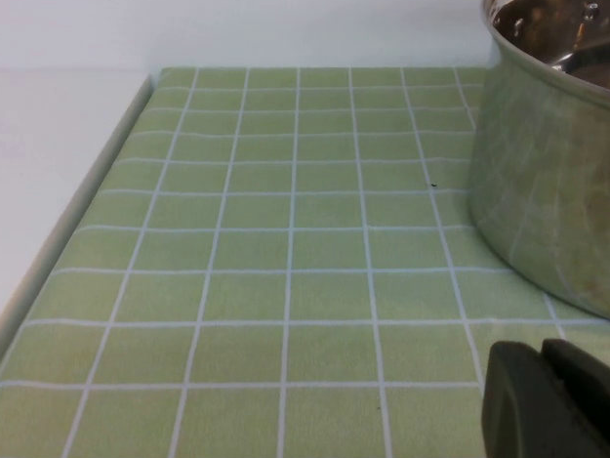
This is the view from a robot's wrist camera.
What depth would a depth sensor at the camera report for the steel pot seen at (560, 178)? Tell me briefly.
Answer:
Approximately 307 mm.
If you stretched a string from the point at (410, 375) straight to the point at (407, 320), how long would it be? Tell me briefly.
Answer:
38 mm
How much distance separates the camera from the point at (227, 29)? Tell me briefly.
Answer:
About 592 mm.
